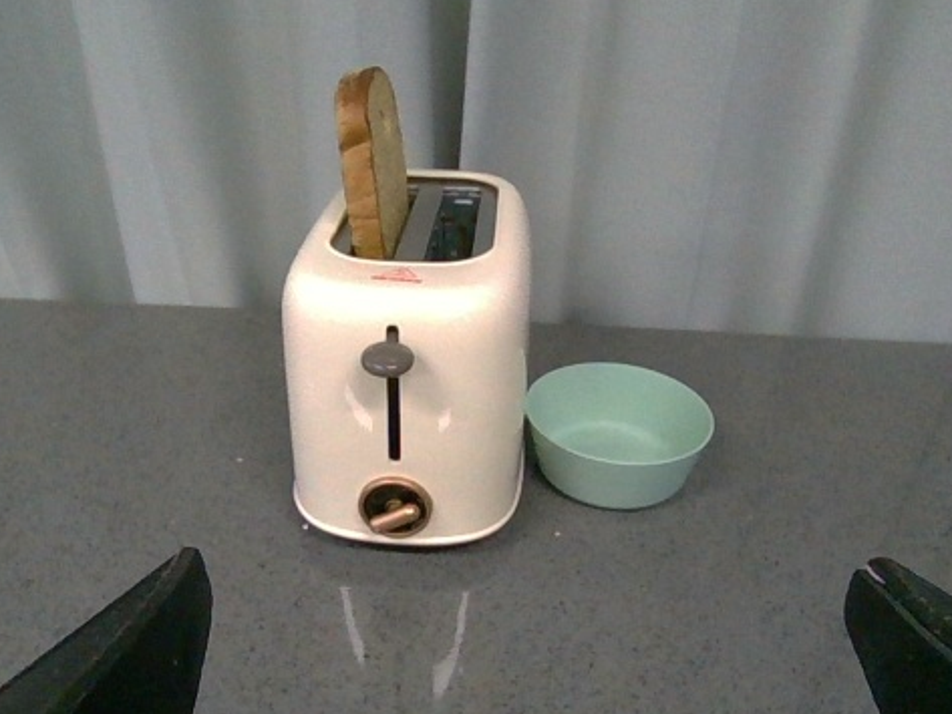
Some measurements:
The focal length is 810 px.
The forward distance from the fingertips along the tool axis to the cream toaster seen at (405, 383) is 0.265 m.
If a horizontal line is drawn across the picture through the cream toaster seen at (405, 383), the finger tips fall below it.
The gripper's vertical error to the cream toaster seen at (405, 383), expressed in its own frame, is 0.112 m down.
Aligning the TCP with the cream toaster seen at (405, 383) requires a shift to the left.
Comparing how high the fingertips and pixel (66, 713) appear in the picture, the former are higher.
